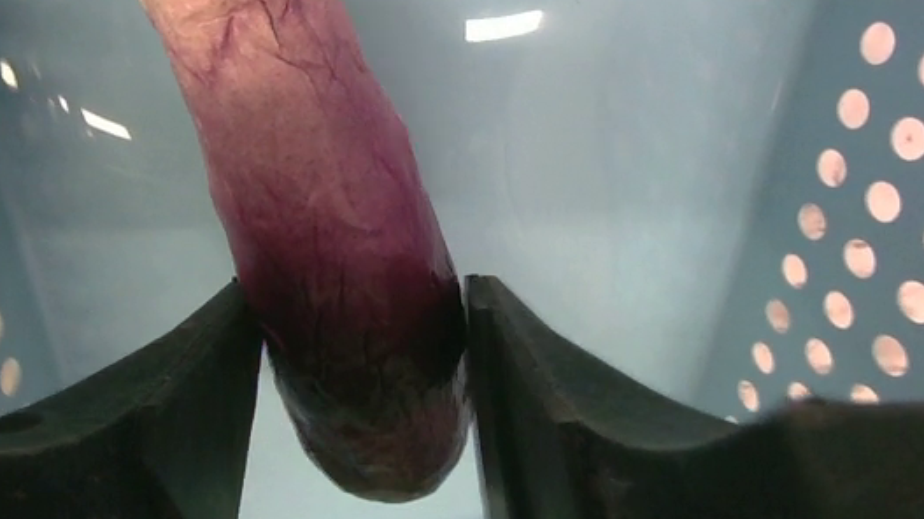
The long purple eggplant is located 0.05 meters from the end effector's fingertips.
